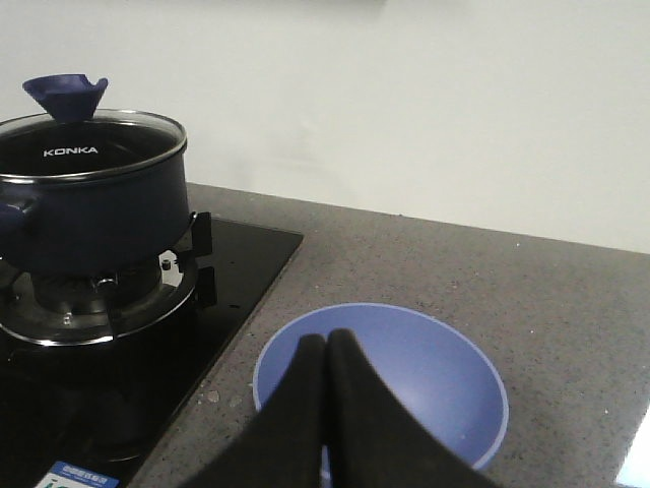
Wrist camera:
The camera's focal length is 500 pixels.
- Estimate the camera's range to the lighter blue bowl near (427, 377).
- 35.3 cm.
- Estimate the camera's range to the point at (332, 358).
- 9.8 cm.
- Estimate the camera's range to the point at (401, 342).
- 36.2 cm.
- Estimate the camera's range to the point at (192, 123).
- 69.4 cm.
